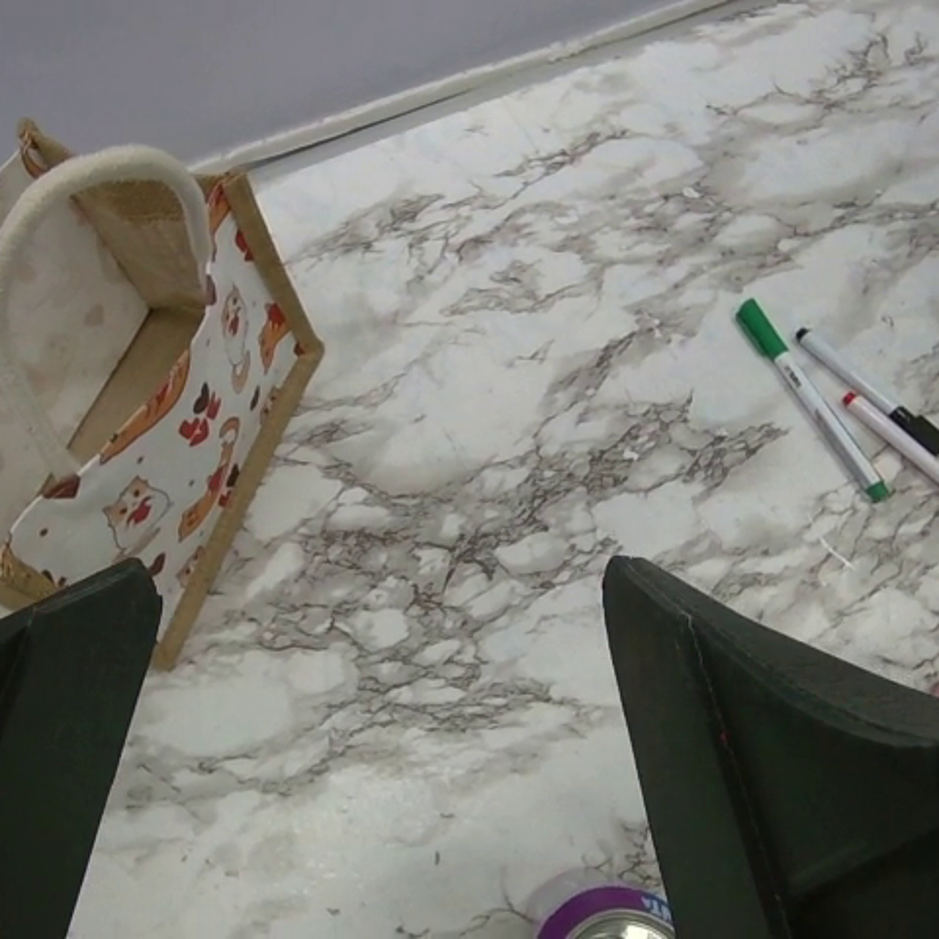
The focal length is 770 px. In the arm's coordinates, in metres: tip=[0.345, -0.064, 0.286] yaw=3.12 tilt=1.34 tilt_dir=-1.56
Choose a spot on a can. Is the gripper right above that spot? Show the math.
Can: pixel (580, 904)
Spot straight below the gripper: (452, 750)
Gap right in the picture ~ 0.049 m
Gap up in the picture ~ -0.065 m
Picture right, in the arm's axes = (cos(yaw), sin(yaw)) = (cos(3.12), sin(3.12)) = (-1.000, 0.022)
Picture up, in the arm's axes = (-sin(yaw), cos(yaw)) = (-0.022, -1.000)
Move = gap right * picture right + gap up * picture up = 0.049 * (-1.000, 0.022) + (-0.065) * (-0.022, -1.000) = (-0.048, 0.066) m
Target = tip + move = (0.345, -0.064) + (-0.048, 0.066) = (0.297, 0.002) m
Distance to move = sqrt((-0.048)**2 + 0.066**2) = 0.082 m
Lined up (within 0.02 m)? 0.082 >= 0.02, so no
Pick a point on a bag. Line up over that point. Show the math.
Bag: pixel (38, 411)
Spot straight below the gripper: (452, 750)
Gap right in the picture ~ -0.141 m
Gap up in the picture ~ 0.099 m
Picture right, in the arm's axes = (cos(yaw), sin(yaw)) = (cos(3.12), sin(3.12)) = (-1.000, 0.022)
Picture up, in the arm's axes = (-sin(yaw), cos(yaw)) = (-0.022, -1.000)
Move = gap right * picture right + gap up * picture up = -0.141 * (-1.000, 0.022) + 0.099 * (-0.022, -1.000) = (0.139, -0.102) m
Target = tip + move = (0.345, -0.064) + (0.139, -0.102) = (0.484, -0.166) m
Distance to move = sqrt(0.139**2 + (-0.102)**2) = 0.172 m
Lined up already (within 0.02 m)? 0.172 >= 0.02, so no
